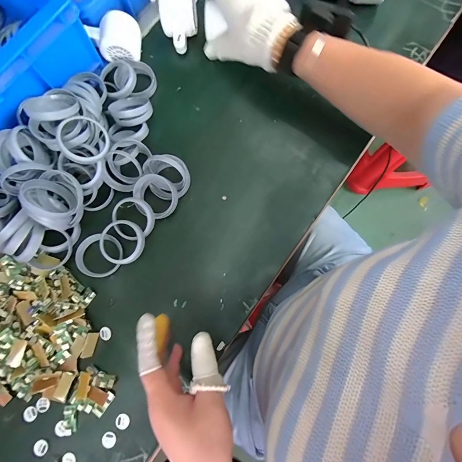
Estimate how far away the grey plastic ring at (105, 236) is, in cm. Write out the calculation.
Opposite edges: (99, 242), (145, 242)
Actual size: about 6.2 cm
Size in the image = 145 - 99 = 46 px
Focal length: about 270 px
Depth = focal length * actual size / size in the image = 270 * 6.2 / 46 = 36.4 cm
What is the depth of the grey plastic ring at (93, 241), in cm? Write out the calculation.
Opposite edges: (74, 256), (122, 256)
Actual size: about 6.6 cm
Size in the image = 122 - 74 = 48 px
Depth = focal length * actual size / size in the image = 270 * 6.6 / 48 = 37.1 cm
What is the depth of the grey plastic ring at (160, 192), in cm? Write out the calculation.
Opposite edges: (140, 177), (174, 211)
Actual size: about 6.6 cm
Size in the image = sqrt((174 - 140)^2 + (211 - 177)^2) = 48 px
Depth = focal length * actual size / size in the image = 270 * 6.6 / 48 = 37.1 cm
